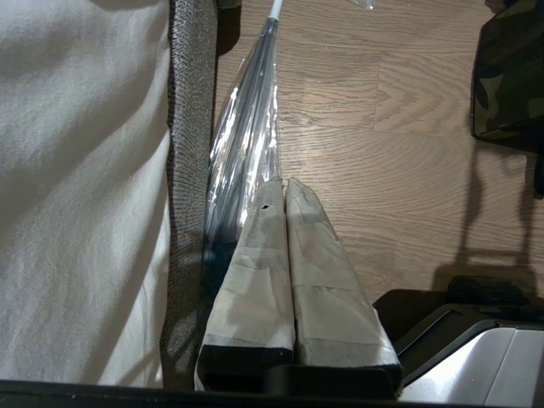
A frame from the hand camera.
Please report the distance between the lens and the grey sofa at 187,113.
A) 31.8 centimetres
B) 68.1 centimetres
A

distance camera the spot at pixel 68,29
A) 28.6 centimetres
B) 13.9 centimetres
B

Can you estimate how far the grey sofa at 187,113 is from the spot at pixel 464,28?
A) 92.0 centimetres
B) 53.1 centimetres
B

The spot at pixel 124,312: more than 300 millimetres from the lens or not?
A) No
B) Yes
A

